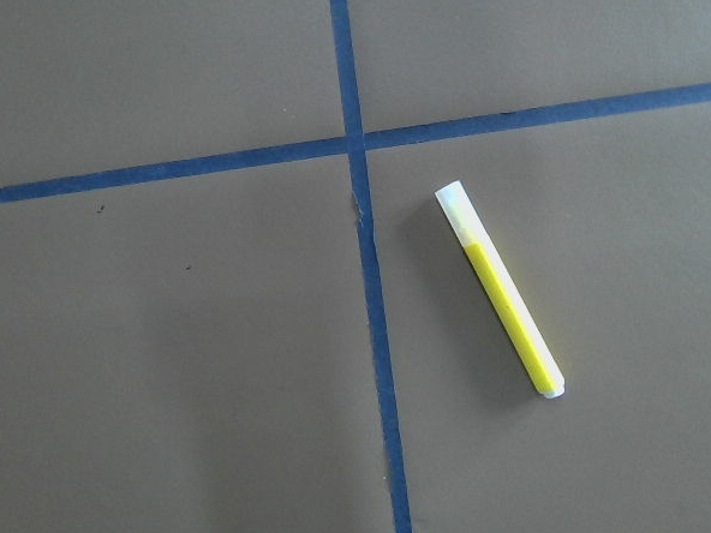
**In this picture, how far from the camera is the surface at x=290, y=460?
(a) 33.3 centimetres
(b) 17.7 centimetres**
(a)

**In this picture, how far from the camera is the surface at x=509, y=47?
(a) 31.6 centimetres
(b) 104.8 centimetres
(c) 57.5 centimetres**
(a)

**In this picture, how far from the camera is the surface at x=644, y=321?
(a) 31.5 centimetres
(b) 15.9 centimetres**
(a)

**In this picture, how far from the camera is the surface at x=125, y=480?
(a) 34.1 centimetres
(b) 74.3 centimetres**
(a)

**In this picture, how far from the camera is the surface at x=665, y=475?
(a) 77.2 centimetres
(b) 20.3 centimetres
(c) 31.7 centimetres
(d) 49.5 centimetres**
(c)

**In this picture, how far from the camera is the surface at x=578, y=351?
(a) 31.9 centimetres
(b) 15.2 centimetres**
(a)

